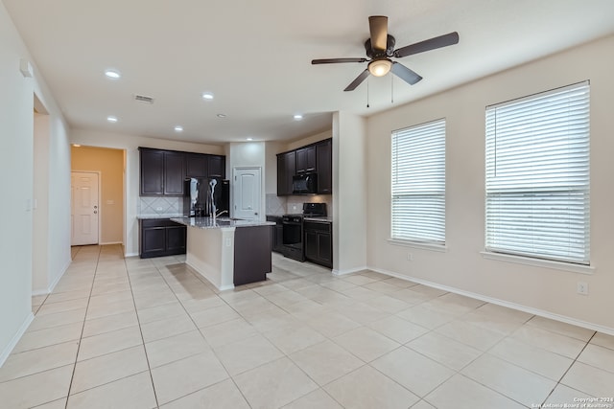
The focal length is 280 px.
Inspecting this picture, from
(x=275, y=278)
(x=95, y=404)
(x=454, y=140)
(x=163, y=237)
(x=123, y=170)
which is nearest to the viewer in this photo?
(x=95, y=404)

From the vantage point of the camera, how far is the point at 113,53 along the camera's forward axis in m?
2.81

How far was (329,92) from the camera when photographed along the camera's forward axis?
3820 millimetres

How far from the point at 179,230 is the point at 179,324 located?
3.85 m

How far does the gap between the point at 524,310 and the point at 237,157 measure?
6187 mm

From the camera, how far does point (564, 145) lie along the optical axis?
9.33 feet

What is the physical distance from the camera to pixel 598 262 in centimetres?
264

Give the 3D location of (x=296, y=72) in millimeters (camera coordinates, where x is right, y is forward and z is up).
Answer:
(-116, 3225, 1528)

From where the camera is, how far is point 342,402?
171cm

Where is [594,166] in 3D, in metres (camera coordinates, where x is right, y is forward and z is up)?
(2.73, 2.65, 0.36)

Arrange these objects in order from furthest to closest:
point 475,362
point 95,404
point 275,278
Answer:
point 275,278 > point 475,362 > point 95,404

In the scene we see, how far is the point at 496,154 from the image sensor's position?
334cm

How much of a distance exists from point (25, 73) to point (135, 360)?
2742 mm

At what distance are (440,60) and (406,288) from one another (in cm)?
287

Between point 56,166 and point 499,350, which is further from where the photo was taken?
point 56,166

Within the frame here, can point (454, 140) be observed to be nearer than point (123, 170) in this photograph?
Yes

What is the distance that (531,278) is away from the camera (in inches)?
120

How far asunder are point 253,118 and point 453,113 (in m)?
3.21

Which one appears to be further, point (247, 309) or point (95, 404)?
point (247, 309)

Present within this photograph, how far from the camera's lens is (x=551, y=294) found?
291 cm

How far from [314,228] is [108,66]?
12.4ft

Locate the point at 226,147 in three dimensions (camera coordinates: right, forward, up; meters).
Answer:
(-2.07, 7.22, 1.49)

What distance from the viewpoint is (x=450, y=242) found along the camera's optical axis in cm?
379
